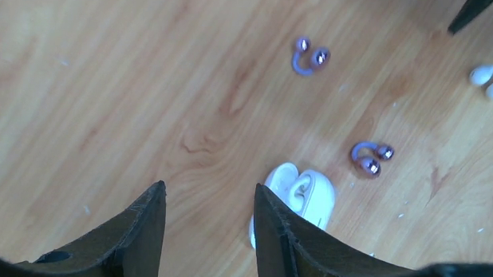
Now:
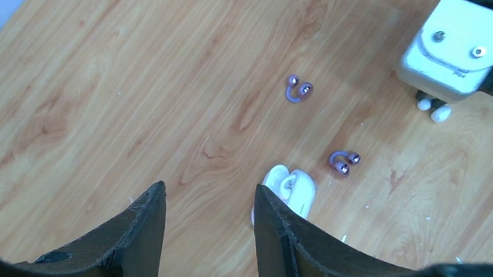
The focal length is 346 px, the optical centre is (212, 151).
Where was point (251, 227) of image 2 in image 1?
[249, 242]
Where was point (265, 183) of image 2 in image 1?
[267, 185]
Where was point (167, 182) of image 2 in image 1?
[134, 185]
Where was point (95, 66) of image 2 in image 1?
[29, 25]
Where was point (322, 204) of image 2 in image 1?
[342, 213]
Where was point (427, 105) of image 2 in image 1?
[484, 78]
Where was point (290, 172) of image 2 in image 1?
[300, 171]
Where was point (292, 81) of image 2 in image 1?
[301, 46]
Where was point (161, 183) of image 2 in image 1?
on the gripper
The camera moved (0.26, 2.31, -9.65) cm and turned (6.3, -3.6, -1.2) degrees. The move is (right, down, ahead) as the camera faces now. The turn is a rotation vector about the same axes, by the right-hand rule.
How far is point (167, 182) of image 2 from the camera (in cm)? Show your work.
Same point in image 1: (134, 185)
Lens distortion: small
With the camera's turn undone = (134, 185) rotated by (-6.3, 3.6, 1.2) degrees = (154, 222)
Disparity in y = 222 - 182 = 40 px
Pixels from centre = 222 - 151 = 71 px
Depth = (focal length * move down - pixels from centre * move ahead) / disparity = (346 * 2.31 - 71 * (-9.65)) / 40 = (799.26 - (-685.15)) / 40 = 1484.41 / 40 = 37.1 cm
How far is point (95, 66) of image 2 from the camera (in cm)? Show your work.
Same point in image 1: (29, 25)
Lens distortion: small
With the camera's turn undone = (29, 25) rotated by (-6.3, 3.6, 1.2) degrees = (63, 66)
Disparity in x = 63 - 95 = -32 px
Pixels from centre = 63 - 212 = -149 px
Depth = (focal length * move right - pixels from centre * move ahead) / disparity = (346 * 0.26 - (-149) * (-9.65)) / (-32) = (89.96 - 1437.85) / (-32) = -1347.89 / (-32) = 42.1 cm
